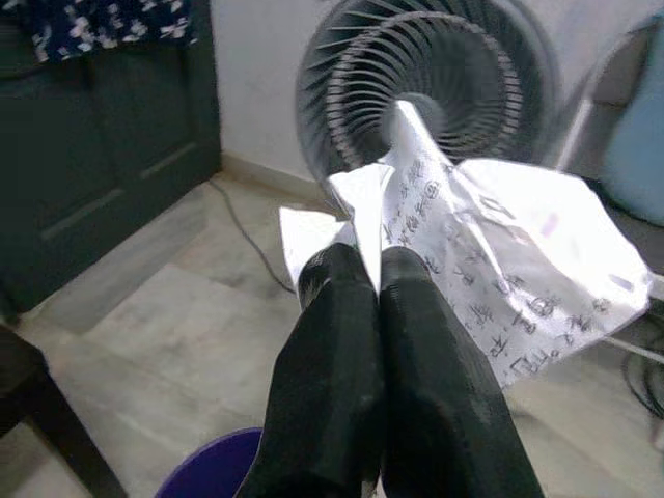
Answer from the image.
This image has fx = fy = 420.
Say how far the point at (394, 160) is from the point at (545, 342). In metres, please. approx 0.058 metres
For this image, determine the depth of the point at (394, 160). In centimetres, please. It's roughly 11.3 centimetres from the lens.
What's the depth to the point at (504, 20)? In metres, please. Roughly 0.361 metres from the viewpoint.
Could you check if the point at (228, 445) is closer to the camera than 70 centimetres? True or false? true
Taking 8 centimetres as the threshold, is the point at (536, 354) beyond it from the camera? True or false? true
